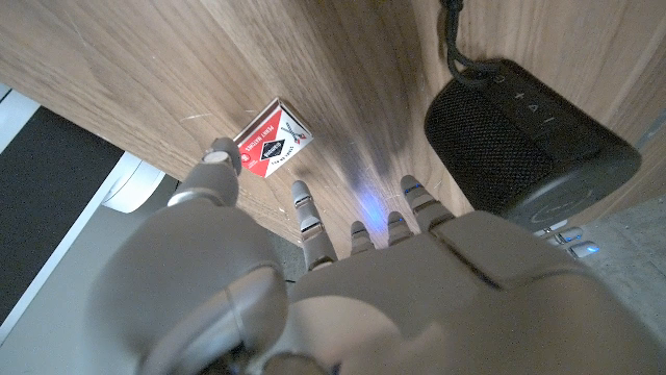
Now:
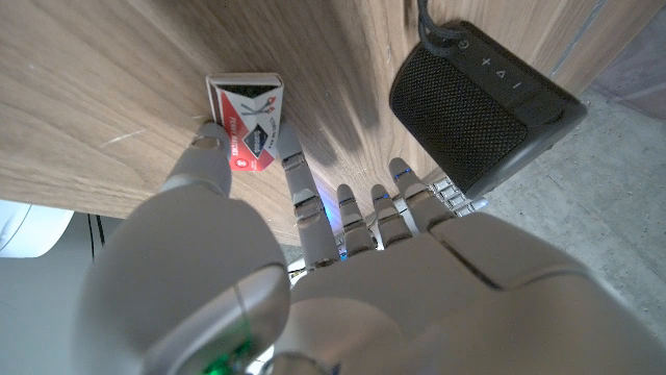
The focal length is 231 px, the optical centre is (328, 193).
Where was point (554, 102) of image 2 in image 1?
[590, 139]
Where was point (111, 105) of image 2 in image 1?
[193, 91]
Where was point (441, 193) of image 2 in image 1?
hidden
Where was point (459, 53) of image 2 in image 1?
[492, 86]
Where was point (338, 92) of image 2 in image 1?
[371, 110]
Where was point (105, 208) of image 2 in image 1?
[174, 171]
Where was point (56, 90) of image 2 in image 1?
[163, 74]
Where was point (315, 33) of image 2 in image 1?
[351, 56]
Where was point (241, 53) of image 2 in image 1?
[289, 65]
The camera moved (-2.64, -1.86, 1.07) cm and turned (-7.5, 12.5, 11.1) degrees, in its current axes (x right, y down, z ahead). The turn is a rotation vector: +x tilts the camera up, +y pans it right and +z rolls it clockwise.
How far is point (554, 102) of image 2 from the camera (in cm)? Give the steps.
Same point in image 1: (590, 139)
Lens distortion: small, but non-square pixels can throw off triangulation
Depth ≈ 12.5 cm
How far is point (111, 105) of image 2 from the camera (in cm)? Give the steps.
Same point in image 1: (193, 91)
Lens distortion: small, but non-square pixels can throw off triangulation
Depth ≈ 10.0 cm
